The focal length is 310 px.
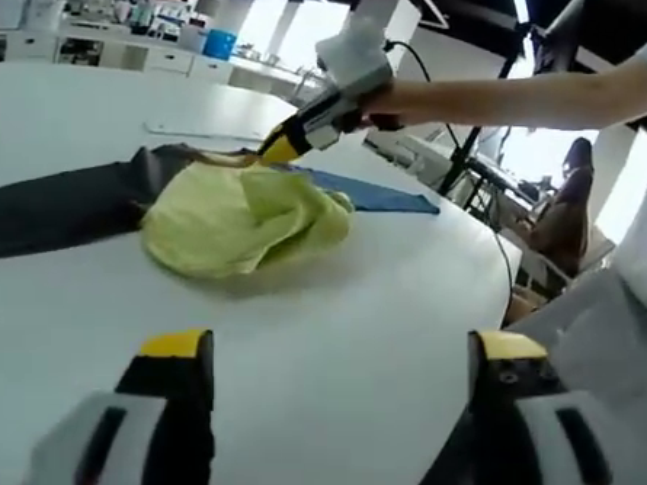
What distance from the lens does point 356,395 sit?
21.4 centimetres

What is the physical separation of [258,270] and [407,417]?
191mm

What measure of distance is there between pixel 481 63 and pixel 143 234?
569.5cm

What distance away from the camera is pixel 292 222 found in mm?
293

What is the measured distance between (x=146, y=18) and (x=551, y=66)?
6270 mm

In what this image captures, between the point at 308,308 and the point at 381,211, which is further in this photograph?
the point at 381,211

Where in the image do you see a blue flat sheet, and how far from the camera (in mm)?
(378,195), 630 mm

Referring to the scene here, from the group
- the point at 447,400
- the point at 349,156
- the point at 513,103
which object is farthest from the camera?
the point at 349,156

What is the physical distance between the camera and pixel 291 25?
5392mm

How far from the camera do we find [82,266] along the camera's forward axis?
0.193 metres

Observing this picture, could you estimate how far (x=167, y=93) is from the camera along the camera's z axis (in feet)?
2.215

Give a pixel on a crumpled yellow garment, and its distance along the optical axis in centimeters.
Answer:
(247,221), 34.7 centimeters

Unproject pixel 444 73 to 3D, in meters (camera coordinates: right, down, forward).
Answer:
(2.143, -2.964, 4.515)

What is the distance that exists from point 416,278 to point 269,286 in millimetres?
212

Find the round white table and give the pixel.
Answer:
(38, 343)

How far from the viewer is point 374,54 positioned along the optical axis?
267mm

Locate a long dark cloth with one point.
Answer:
(22,214)

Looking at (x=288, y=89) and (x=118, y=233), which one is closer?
(x=118, y=233)

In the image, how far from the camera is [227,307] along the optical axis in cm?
24.0

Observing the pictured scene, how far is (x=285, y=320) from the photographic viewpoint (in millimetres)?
254

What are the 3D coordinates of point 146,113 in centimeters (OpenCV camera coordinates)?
(-36.5, -24.6, 50.3)
